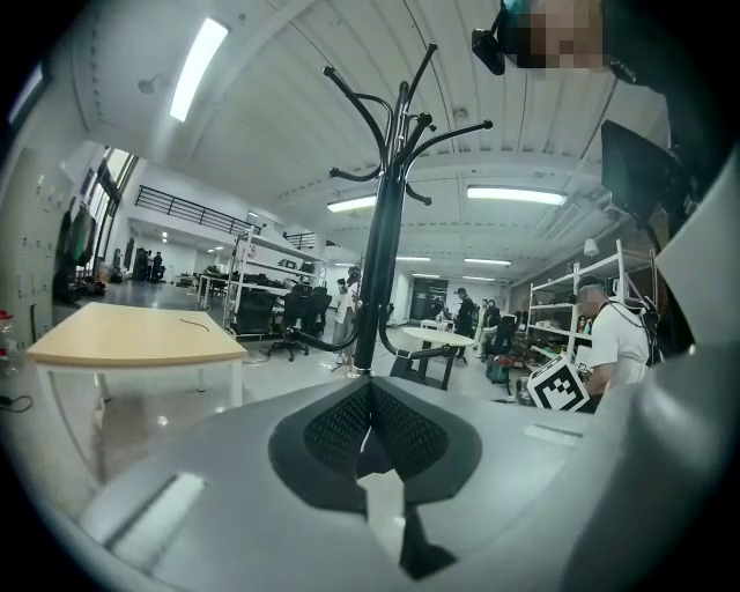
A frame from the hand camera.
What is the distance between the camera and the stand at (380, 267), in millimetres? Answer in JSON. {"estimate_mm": 283}
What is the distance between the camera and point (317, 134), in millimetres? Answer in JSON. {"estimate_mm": 1574}
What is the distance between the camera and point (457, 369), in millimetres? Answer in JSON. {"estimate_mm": 2958}
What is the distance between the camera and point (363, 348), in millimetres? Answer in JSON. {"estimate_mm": 282}
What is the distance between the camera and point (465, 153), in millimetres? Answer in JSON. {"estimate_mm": 1506}
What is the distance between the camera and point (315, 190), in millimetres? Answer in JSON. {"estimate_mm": 2645}
